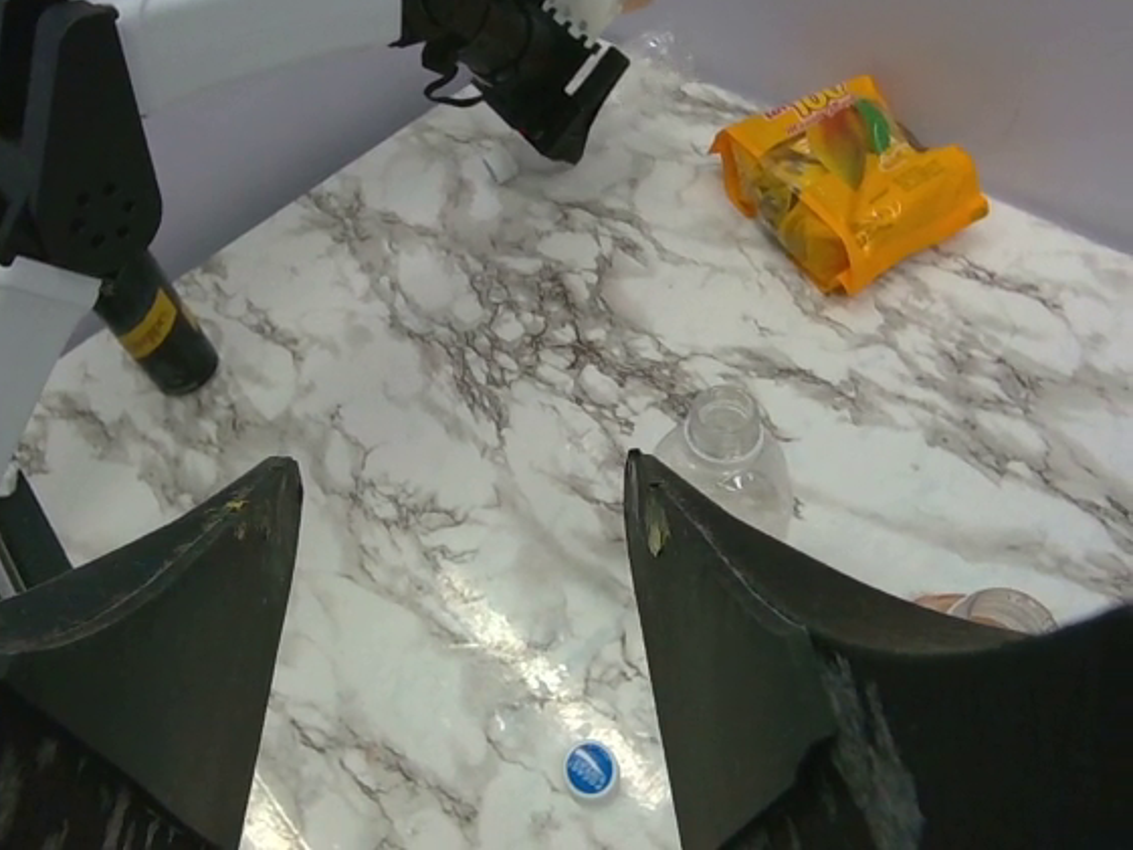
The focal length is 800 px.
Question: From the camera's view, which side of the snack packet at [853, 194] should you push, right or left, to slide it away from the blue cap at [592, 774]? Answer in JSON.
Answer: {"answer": "left"}

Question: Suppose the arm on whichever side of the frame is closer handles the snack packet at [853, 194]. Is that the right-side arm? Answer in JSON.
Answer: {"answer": "yes"}

